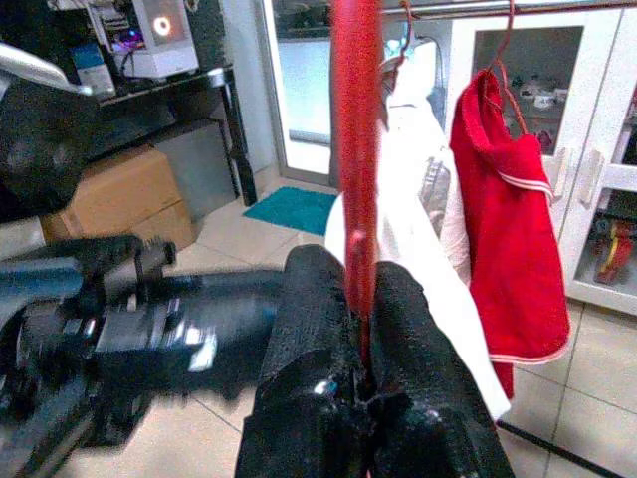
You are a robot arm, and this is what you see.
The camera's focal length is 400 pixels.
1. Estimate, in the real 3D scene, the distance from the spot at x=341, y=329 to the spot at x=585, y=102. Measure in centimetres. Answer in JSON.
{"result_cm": 111.3}
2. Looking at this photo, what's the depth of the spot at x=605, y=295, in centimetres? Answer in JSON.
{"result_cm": 112.6}
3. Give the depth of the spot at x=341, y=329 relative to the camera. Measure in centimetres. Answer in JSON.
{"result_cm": 6.5}
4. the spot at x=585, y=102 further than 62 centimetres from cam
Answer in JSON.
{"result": true}
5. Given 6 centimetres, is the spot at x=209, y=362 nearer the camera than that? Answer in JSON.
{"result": false}
